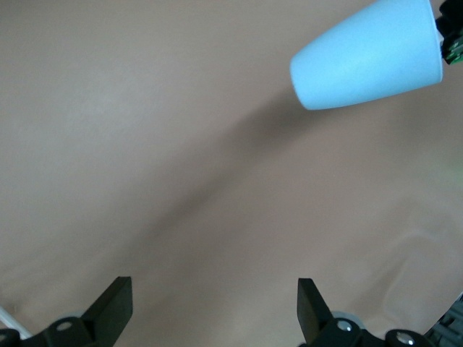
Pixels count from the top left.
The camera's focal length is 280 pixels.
Operator: Which side of the fingers is the cup at [373, 54] on, and how far over?
Options: left by 0.133m | right by 0.133m
Robot: right by 0.133m
Operator: Along the approach axis, how far is the cup at [373, 54] ahead of the jaws?
Options: 0.139m | 0.095m
Robot: 0.095m
Operator: From the gripper's perspective, how far above or below its aim is the cup at [373, 54]?
Options: down by 0.162m | up by 0.162m
Robot: up by 0.162m
